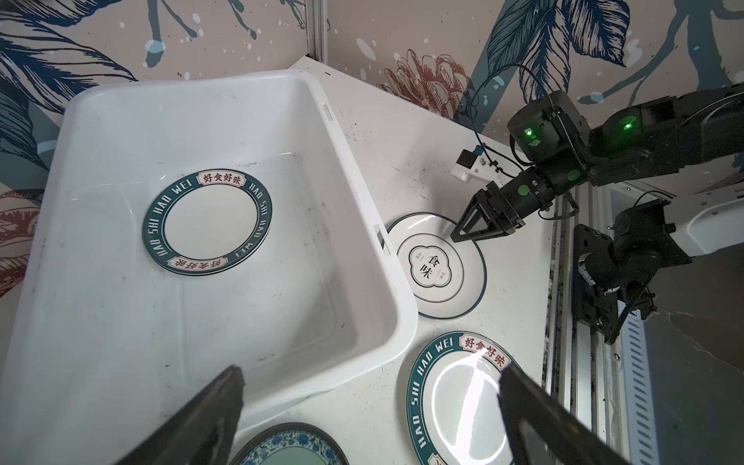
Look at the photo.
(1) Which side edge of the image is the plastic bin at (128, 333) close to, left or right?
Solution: left
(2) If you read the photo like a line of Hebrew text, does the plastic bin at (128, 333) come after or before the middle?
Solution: after
